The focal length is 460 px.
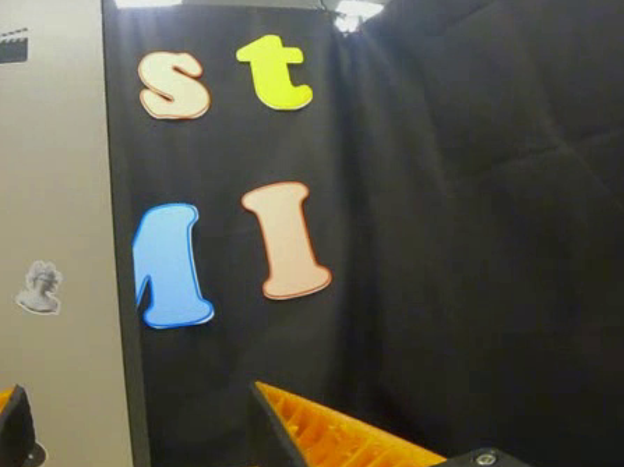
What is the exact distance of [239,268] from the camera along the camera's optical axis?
120.5 cm

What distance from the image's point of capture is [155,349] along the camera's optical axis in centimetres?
106.5

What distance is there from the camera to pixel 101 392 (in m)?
0.356

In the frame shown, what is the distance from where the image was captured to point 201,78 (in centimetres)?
124.2

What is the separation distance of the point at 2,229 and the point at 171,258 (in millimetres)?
825

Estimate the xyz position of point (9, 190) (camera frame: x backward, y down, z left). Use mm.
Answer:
(-313, -39, 253)

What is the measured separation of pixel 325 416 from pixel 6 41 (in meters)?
0.432

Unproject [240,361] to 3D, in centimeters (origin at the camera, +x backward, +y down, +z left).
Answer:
(-116.5, 39.4, 17.0)

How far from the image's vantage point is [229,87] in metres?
1.256

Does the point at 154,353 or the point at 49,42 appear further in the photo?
the point at 154,353

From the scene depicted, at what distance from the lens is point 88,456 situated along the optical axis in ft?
1.158

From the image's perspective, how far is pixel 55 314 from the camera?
33.3 cm

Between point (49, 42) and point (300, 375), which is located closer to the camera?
point (49, 42)

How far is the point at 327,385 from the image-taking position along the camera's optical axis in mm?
1076

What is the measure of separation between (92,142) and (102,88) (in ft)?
0.202

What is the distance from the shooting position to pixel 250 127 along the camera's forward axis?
124.6 cm

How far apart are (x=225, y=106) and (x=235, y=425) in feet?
3.480

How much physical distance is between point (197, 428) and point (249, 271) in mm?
530

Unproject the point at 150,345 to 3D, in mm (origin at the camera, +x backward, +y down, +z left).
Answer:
(-1057, 331, 391)

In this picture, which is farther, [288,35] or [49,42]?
[288,35]

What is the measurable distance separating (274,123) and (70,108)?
93.9 cm

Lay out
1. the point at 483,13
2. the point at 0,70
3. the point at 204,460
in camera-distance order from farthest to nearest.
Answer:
1. the point at 204,460
2. the point at 483,13
3. the point at 0,70

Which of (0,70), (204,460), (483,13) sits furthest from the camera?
(204,460)
